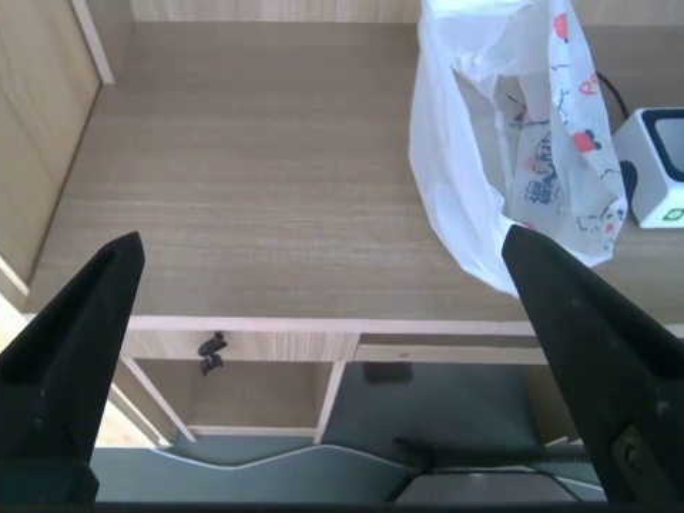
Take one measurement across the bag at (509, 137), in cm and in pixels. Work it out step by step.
Actual size: about 20.3 cm
Opposite edges: (411, 162), (606, 114)
Apparent size = sqrt((606 - 411)^2 + (162 - 114)^2) = 201 px
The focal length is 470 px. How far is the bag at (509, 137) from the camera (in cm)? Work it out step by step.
Distance = focal length * actual size / apparent size = 470 * 20.3 / 201 = 47.5 cm
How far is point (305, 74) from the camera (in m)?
0.602
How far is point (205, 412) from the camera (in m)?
0.948
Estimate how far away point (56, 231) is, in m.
0.465
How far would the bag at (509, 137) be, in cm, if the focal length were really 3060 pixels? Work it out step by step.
Distance = focal length * actual size / apparent size = 3060 * 20.3 / 201 = 309.0 cm
